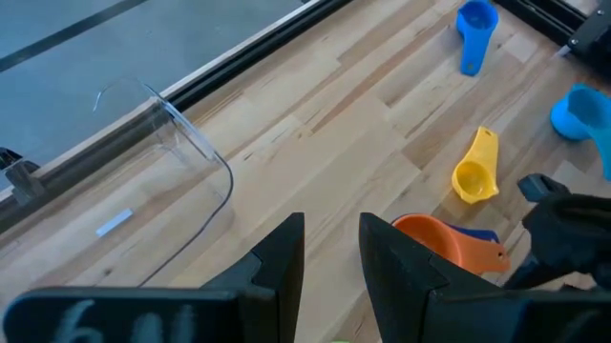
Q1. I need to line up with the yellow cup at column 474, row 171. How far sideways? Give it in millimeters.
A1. right by 207 mm

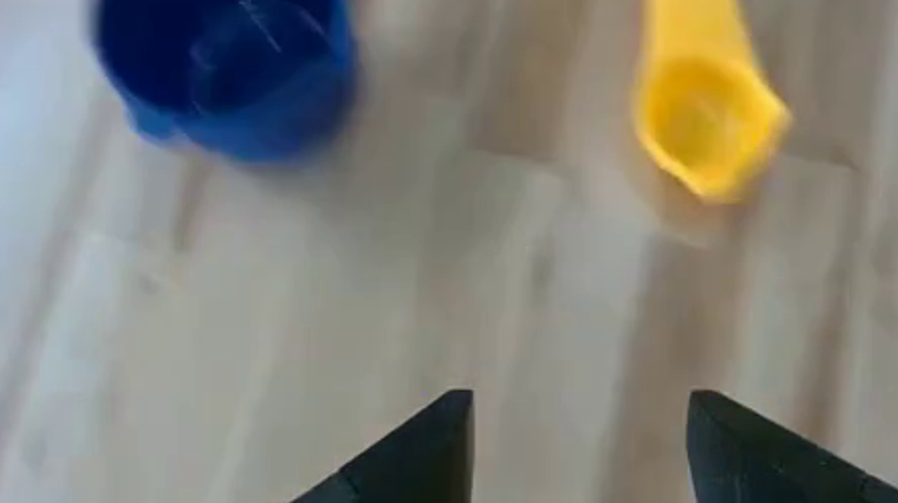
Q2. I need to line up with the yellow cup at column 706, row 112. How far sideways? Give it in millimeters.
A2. right by 61 mm

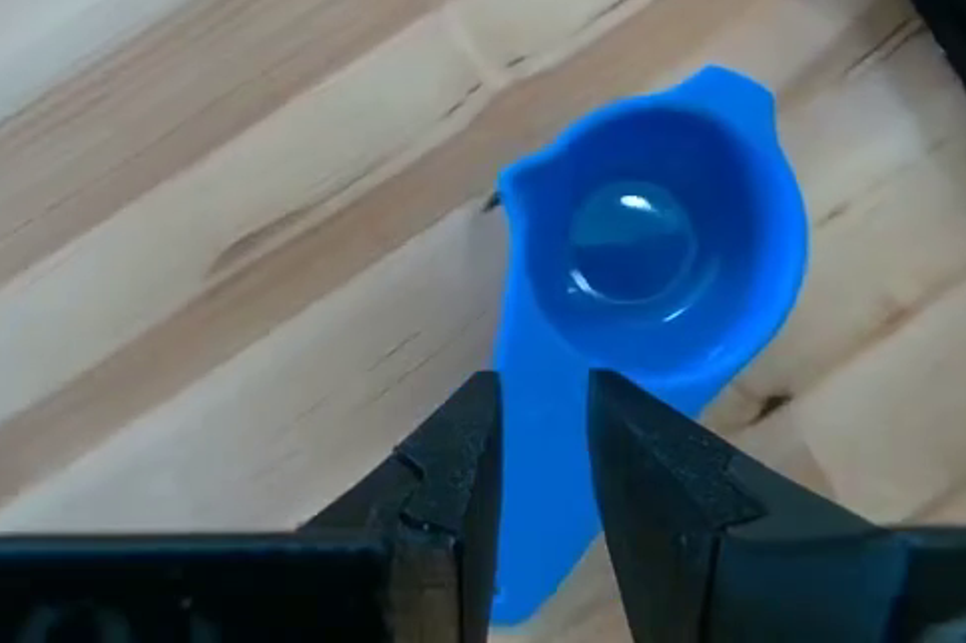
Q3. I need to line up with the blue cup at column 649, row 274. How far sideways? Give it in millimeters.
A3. right by 26 mm

